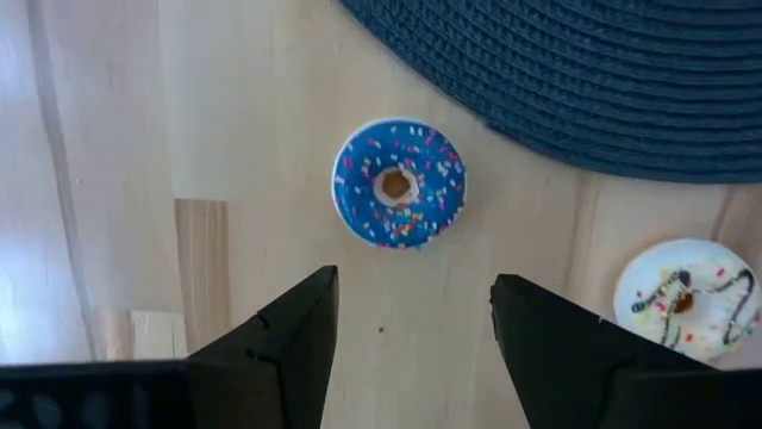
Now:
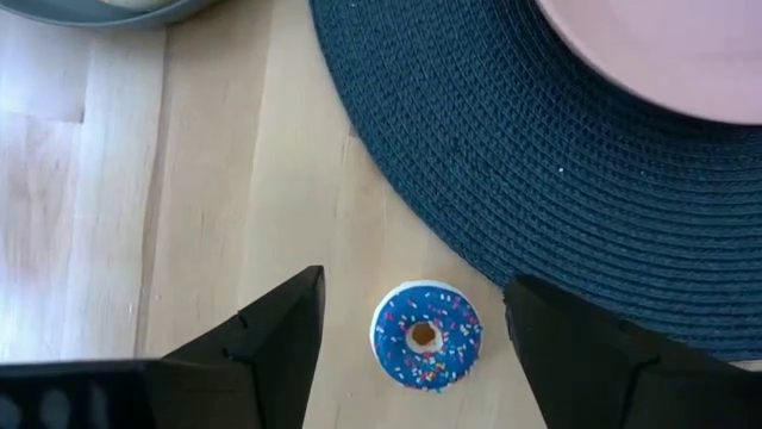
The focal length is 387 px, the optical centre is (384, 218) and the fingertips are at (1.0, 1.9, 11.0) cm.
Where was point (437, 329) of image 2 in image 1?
[410, 174]
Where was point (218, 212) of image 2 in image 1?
[125, 64]
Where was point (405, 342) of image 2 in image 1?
[373, 194]
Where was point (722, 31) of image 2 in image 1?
out of view
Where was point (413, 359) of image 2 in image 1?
[385, 212]
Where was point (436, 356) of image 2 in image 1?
[412, 207]
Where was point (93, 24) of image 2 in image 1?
out of view
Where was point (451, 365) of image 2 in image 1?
[430, 214]
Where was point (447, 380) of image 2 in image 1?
[426, 233]
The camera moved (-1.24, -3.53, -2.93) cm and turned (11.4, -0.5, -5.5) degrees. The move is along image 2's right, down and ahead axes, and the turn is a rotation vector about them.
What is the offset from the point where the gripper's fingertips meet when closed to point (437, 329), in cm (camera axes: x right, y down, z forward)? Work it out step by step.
Match in image 1: (410, 174)
Lens distortion: small
Without the rotation = (410, 174) rotated by (-11.4, 0.5, 5.5) degrees = (414, 254)
Shift in y = 254 - 329 = -75 px
Pixels from centre = 254 - 218 = 36 px
Depth = (focal length · move down - pixels from centre · move ahead) / shift = (387 · (-3.53) - 36 · (-2.93)) / (-75) = (-1366.11 - (-105.48)) / (-75) = -1260.63 / (-75) = 16.8 cm
Right of the camera = (x - centre x) · depth / focal length = (437 - 384) · 16.8 / 387 = 2.3 cm
Down from the camera = (y - centre y) · depth / focal length = (329 - 218) · 16.8 / 387 = 4.8 cm
Offset = (right, down, depth) - fingertips = (2.3, 4.8, 16.8) - (1.0, 1.9, 11.0) = (1.3, 2.9, 5.8) cm
Between the fingers? no
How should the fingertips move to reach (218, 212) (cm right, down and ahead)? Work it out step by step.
Match in image 1: (125, 64)
Lens distortion: small
Without the rotation = (125, 64) rotated by (-11.4, 0.5, 5.5) degrees = (157, 126)
Shift in y = 126 - 212 = -86 px
Pixels from centre = 126 - 218 = -92 px
Depth = (focal length · move down - pixels from centre · move ahead) / shift = (387 · (-3.53) - (-92) · (-2.93)) / (-86) = (-1366.11 - 269.56) / (-86) = -1635.67 / (-86) = 19.0 cm
Right of the camera = (x - centre x) · depth / focal length = (218 - 384) · 19.0 / 387 = -8.1 cm
Down from the camera = (y - centre y) · depth / focal length = (212 - 218) · 19.0 / 387 = -0.3 cm
Offset = (right, down, depth) - fingertips = (-8.1, -0.3, 19.0) - (1.0, 1.9, 11.0) = (-9.1, -2.2, 8.0) cm
Between the fingers? no
